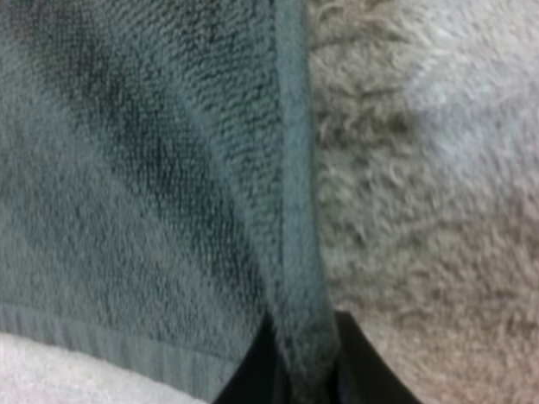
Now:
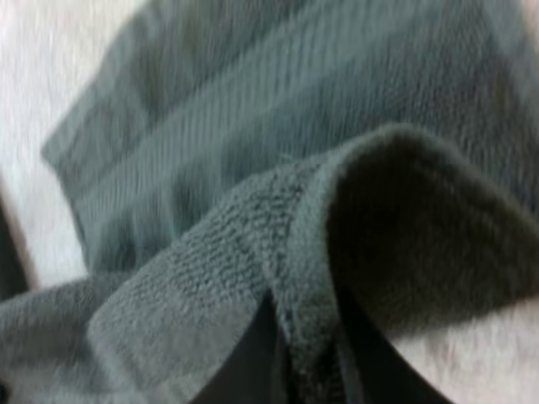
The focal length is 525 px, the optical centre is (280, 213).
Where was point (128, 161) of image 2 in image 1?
out of view
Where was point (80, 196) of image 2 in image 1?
out of view
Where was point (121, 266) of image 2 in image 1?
out of view
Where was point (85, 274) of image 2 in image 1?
out of view
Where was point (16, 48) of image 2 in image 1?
out of view
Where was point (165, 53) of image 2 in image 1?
out of view
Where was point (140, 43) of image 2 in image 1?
out of view
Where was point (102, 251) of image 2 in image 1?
out of view
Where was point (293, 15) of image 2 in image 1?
out of view
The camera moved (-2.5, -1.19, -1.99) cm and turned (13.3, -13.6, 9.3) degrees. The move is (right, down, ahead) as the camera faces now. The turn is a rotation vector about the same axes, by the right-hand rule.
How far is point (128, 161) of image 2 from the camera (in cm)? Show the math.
Match in image 1: out of view, so can't triangulate
Estimated depth ≈ 28.2 cm
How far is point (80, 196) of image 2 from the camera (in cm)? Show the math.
Match in image 1: out of view, so can't triangulate
Estimated depth ≈ 32.7 cm
